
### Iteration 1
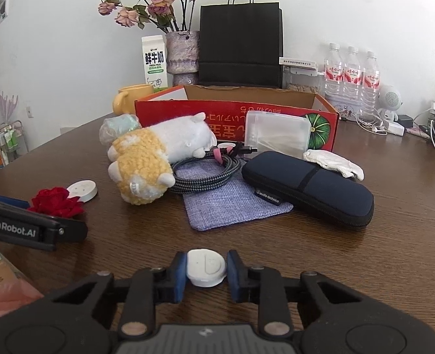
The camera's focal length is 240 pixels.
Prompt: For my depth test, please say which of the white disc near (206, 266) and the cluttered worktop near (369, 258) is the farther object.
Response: The cluttered worktop.

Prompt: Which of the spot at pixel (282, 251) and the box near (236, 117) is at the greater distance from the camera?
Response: The box near (236, 117).


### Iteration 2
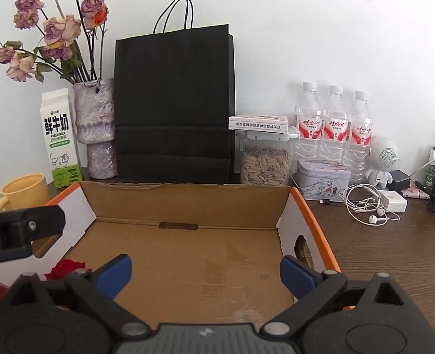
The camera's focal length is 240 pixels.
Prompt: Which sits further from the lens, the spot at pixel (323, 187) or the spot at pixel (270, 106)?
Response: The spot at pixel (270, 106).

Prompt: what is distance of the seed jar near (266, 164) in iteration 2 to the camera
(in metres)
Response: 0.463m.

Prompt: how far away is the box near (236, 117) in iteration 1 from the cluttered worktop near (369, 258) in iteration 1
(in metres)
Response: 0.266m.

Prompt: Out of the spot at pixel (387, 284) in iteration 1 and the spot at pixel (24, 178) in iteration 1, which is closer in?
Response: The spot at pixel (387, 284) in iteration 1.

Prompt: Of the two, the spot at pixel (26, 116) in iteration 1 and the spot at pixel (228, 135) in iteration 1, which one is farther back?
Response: The spot at pixel (26, 116) in iteration 1.

